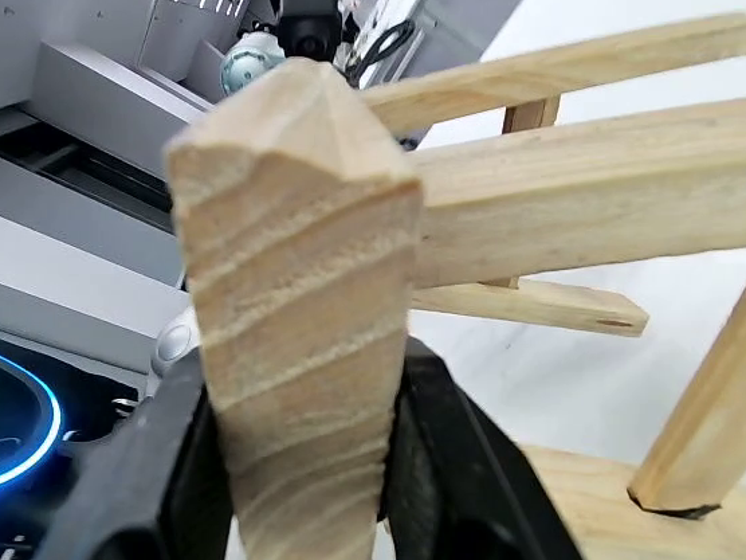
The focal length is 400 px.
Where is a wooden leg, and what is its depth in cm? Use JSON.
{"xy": [297, 195], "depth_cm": 5.6}
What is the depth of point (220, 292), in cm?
6.0
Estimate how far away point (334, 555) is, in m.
0.083
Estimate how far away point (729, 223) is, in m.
0.076
